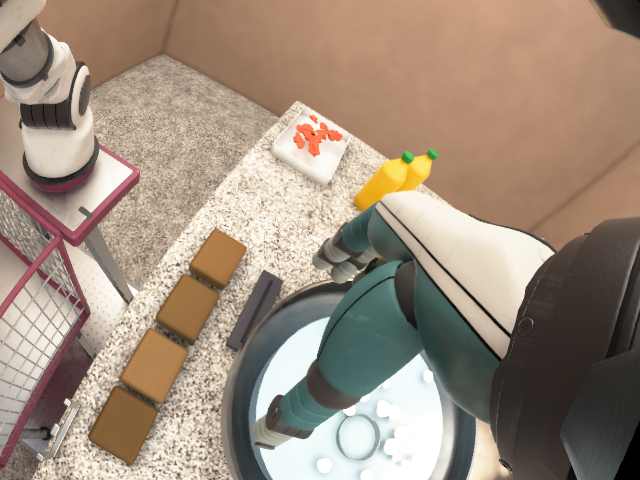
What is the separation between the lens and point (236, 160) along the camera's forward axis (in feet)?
6.426

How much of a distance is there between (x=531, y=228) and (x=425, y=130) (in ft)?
4.251

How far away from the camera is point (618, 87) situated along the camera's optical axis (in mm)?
1353

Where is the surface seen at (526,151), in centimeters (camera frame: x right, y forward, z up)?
(150.2, 197.1, 64.4)

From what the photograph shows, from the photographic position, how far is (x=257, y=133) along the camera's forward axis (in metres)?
2.191

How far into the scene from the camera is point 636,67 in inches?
46.90

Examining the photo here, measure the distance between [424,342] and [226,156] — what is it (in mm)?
2035

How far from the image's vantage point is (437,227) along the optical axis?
0.289 feet

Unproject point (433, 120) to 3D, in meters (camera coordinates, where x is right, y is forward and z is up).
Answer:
(0.794, 2.073, 0.836)

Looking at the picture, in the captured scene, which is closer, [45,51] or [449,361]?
[449,361]

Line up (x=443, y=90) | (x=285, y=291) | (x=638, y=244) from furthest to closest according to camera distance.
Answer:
(x=443, y=90) > (x=285, y=291) > (x=638, y=244)

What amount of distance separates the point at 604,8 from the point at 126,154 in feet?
6.525

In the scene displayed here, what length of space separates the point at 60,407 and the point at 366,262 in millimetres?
1210

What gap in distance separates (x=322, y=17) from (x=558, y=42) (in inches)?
60.66

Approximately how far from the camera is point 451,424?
741mm

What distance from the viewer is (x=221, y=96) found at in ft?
7.339

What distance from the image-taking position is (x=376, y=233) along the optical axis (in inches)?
4.77

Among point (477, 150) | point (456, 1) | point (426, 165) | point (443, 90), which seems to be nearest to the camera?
point (426, 165)

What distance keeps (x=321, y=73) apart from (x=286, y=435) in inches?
91.01

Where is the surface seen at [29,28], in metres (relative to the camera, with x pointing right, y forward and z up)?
(-0.268, 0.166, 0.195)

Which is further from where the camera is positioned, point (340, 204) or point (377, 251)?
point (340, 204)

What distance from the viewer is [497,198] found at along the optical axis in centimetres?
232.5

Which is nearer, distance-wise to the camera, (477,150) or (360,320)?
(360,320)
